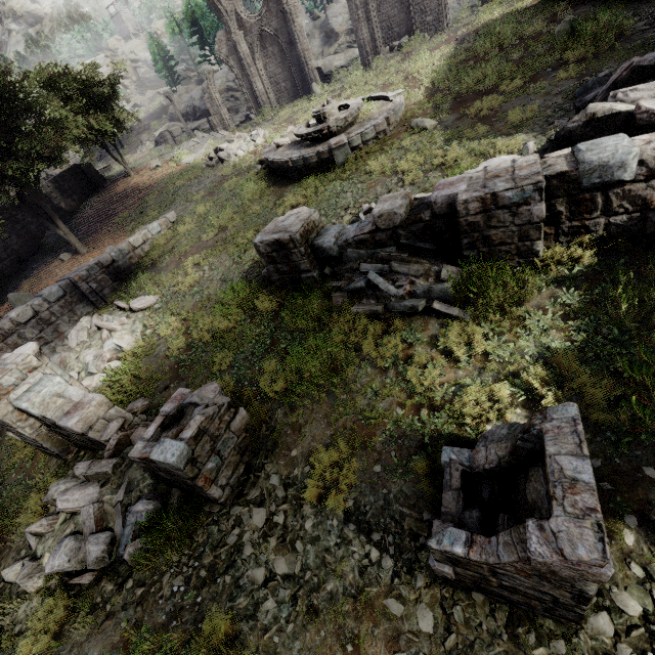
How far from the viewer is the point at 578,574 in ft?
7.69

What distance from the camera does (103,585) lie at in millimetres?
4941

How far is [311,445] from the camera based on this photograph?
5496mm

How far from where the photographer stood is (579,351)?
4777 mm

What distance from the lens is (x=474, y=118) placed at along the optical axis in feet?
34.3

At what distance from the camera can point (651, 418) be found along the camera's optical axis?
3.63 metres

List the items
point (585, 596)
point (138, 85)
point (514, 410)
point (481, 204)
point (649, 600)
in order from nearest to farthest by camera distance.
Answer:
point (585, 596), point (649, 600), point (514, 410), point (481, 204), point (138, 85)

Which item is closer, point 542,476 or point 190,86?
point 542,476

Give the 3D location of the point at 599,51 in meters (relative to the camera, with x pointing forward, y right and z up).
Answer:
(9.68, 8.03, 8.15)

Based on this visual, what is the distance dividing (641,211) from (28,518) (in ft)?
42.0

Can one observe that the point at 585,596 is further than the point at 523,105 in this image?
No

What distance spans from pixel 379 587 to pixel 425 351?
349cm

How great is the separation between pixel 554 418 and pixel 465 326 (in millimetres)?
3003

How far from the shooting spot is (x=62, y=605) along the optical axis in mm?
4809

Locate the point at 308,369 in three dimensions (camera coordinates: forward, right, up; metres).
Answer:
(5.90, -0.34, -0.76)

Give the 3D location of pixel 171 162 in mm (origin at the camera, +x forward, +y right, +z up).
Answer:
(23484, -11192, 11852)

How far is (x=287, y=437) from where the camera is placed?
578 cm

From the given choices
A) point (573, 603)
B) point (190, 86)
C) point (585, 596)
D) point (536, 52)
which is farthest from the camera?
point (190, 86)

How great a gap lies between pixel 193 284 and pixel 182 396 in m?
6.27

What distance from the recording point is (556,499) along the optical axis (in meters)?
2.44

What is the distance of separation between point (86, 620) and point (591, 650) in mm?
6069

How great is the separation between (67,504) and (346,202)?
999cm

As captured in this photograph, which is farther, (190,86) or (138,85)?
(138,85)
